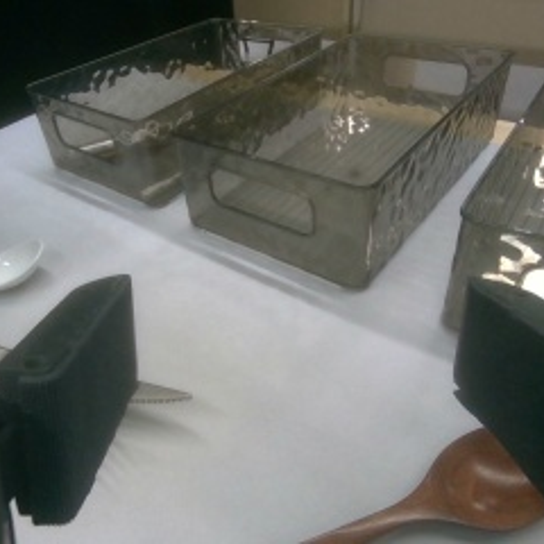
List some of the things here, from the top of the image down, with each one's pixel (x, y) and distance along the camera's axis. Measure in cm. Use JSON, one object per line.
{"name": "clear gray plastic bin", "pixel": [109, 121], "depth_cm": 37.3}
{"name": "clear gray plastic bin", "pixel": [327, 166], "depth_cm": 43.1}

